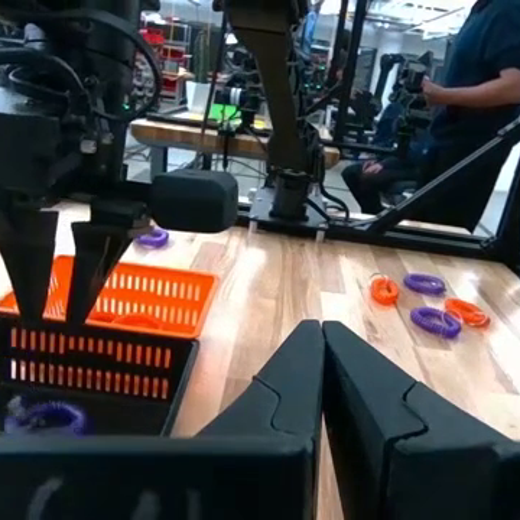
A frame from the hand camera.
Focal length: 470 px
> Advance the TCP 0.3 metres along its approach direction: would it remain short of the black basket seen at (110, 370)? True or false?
False
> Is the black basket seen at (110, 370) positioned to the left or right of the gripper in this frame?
Left
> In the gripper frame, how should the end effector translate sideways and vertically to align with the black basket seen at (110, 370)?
Left 0.141 metres, down 0.136 metres
